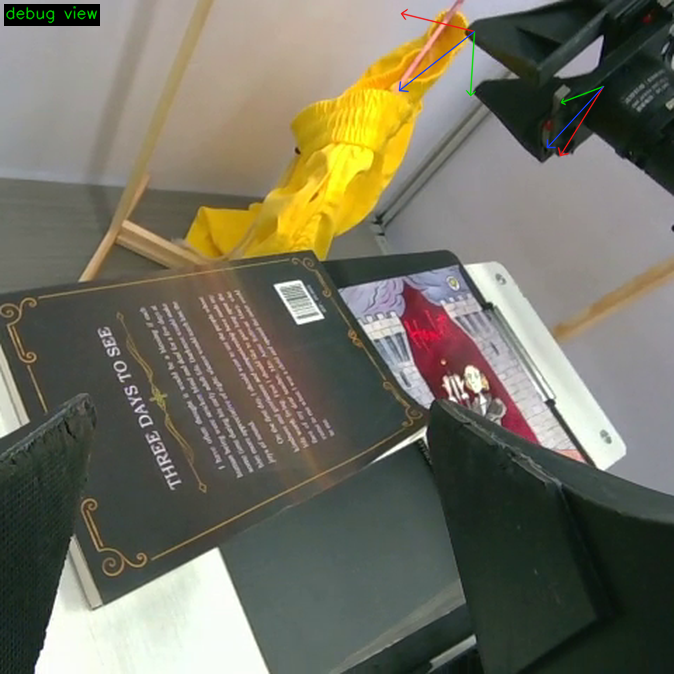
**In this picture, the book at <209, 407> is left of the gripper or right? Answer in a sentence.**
Relative to the end effector, the book at <209, 407> falls on the left.

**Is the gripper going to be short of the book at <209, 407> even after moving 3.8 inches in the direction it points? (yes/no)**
no

